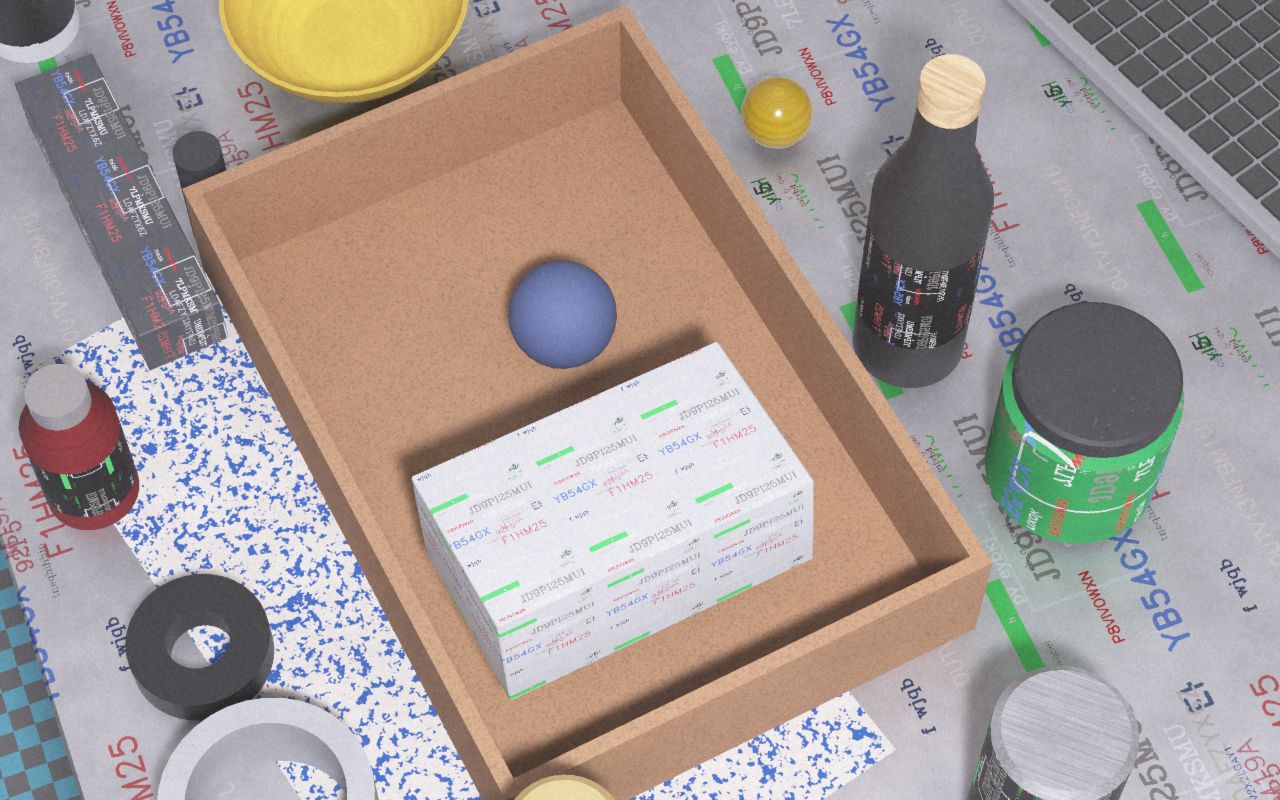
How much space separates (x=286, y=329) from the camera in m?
1.418

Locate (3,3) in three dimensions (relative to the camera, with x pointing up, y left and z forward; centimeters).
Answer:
(21.9, 35.1, 146.3)

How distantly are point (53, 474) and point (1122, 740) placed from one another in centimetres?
53.4

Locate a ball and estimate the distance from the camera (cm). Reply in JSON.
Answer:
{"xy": [777, 112], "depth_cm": 144.9}

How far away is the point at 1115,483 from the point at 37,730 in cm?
125.8

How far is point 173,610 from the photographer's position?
1318mm

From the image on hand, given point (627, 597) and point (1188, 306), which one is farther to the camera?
point (1188, 306)

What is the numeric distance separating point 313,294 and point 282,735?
269 millimetres

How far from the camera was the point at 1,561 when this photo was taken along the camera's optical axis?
235.7 cm

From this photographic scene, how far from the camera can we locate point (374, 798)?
1.238m

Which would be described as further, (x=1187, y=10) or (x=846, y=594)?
(x=1187, y=10)

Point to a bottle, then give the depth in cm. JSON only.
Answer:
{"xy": [926, 235], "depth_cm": 128.1}

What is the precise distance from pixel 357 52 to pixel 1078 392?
0.478 meters

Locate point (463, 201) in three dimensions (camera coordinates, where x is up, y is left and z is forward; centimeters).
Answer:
(10.9, 9.7, 145.9)

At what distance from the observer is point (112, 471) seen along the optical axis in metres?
1.326

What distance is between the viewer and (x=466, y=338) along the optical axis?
1415 millimetres

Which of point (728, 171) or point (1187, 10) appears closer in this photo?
point (728, 171)

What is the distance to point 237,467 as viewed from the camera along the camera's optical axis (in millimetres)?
1379

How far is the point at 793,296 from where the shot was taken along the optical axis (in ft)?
4.443
